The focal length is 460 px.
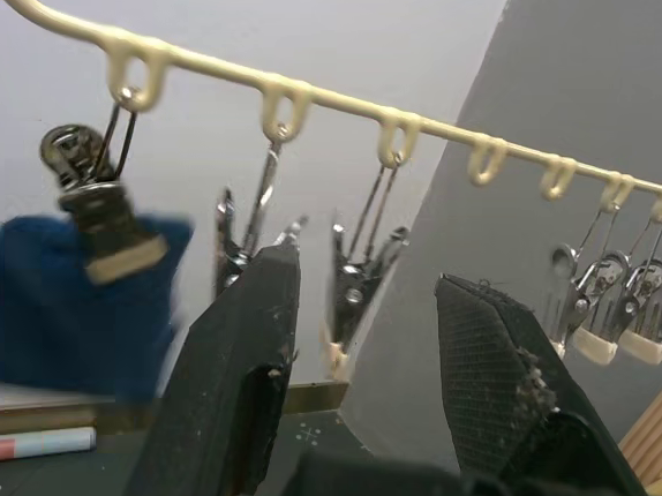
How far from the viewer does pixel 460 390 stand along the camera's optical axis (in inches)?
3.22

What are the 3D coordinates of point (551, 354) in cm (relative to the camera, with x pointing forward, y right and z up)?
(6.9, 3.4, -1.6)

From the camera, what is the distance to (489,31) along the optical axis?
0.841 m

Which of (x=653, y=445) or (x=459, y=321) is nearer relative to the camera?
(x=459, y=321)

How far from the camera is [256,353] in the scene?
0.215ft

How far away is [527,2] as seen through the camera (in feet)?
2.517

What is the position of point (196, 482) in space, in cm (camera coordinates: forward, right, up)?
(5.6, -1.7, -3.0)

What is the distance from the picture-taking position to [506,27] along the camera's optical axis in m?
0.794

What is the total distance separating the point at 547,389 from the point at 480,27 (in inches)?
35.79

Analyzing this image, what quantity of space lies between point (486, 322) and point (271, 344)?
0.039 metres

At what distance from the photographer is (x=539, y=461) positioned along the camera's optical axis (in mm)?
62

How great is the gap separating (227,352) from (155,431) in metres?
0.015

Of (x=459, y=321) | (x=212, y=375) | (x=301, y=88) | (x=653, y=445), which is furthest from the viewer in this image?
(x=653, y=445)

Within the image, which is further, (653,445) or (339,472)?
(653,445)

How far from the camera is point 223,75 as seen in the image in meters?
0.146

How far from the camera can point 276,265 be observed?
3.44 inches

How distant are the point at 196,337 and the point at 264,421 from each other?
17 mm

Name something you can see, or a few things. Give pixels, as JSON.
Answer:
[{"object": "dark blue sock", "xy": [66, 308]}, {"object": "end clip", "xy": [96, 204]}]
